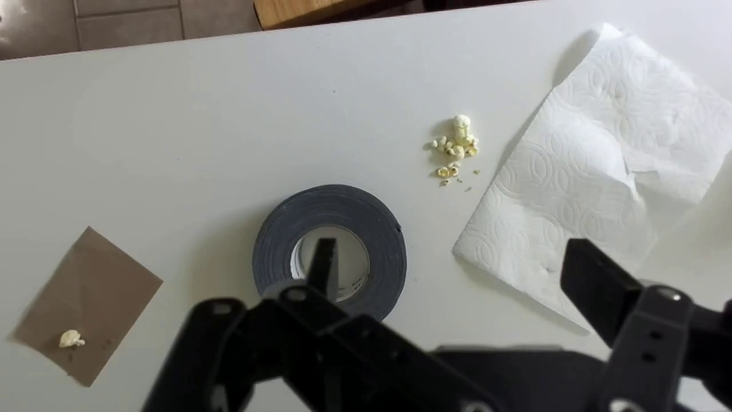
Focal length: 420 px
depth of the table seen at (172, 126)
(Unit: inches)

approximately 17.9 inches

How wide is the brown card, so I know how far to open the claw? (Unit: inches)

approximately 4.3 inches

